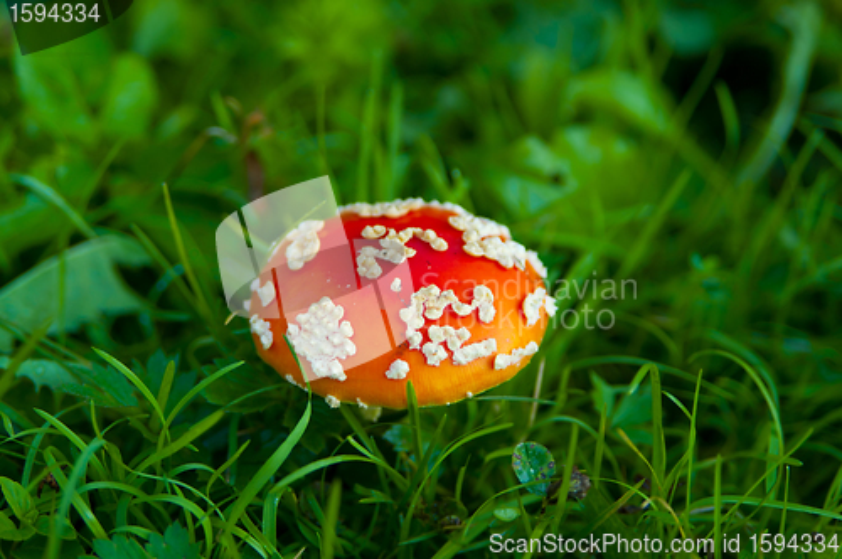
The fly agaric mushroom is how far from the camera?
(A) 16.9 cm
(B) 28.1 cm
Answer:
A
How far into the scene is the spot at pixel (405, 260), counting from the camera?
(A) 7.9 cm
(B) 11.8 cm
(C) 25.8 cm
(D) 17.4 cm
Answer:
D
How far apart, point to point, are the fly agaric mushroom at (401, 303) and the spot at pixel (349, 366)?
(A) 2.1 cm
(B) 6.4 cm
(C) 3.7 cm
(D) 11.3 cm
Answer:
A
